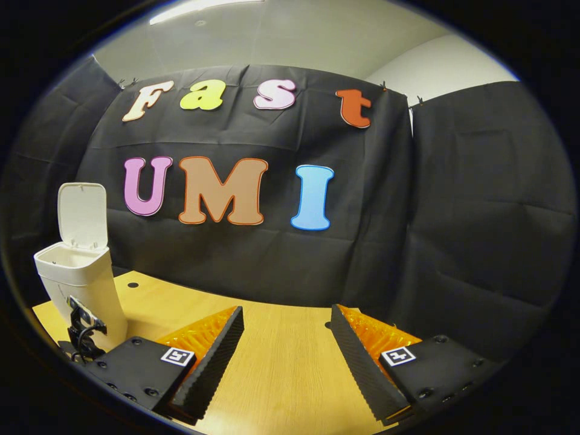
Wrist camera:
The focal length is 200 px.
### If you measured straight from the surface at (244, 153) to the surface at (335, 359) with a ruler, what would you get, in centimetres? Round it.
87

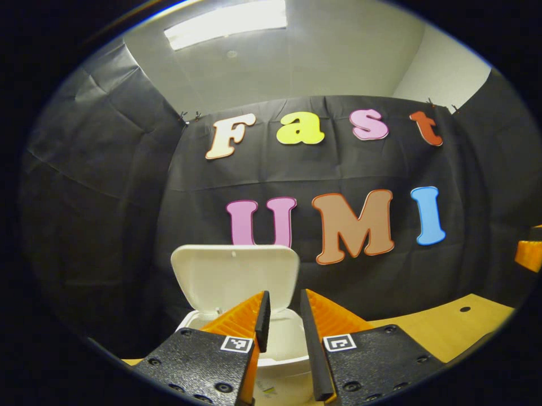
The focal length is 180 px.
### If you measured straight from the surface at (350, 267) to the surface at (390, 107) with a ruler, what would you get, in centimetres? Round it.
88

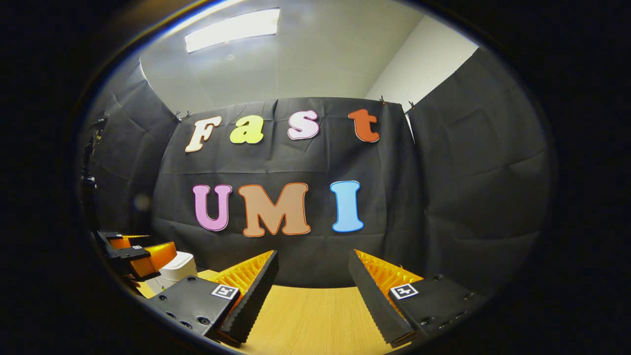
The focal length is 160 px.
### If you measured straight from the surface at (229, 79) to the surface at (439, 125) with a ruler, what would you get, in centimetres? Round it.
227

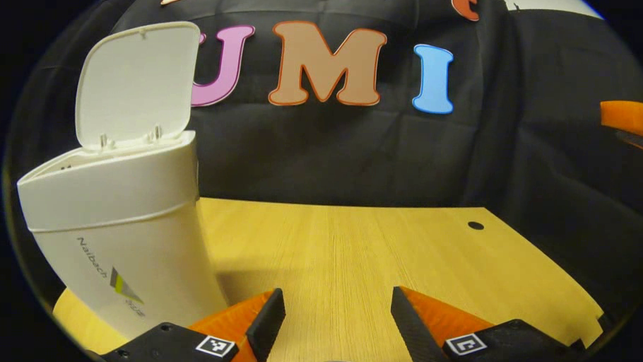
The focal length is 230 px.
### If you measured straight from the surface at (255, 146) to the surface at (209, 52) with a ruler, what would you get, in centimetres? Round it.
39

